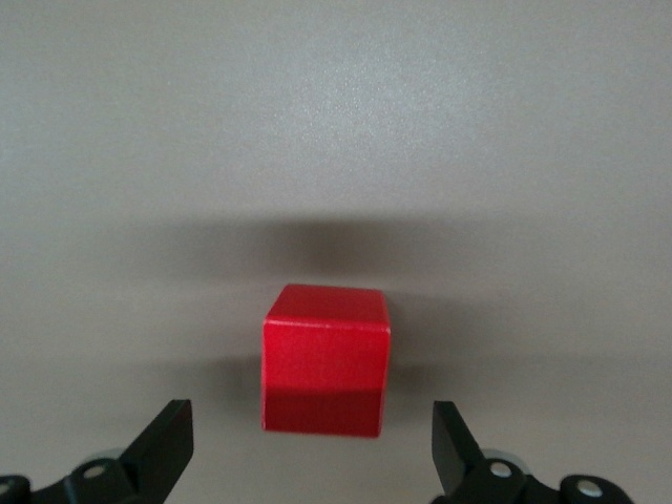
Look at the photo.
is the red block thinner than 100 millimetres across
yes

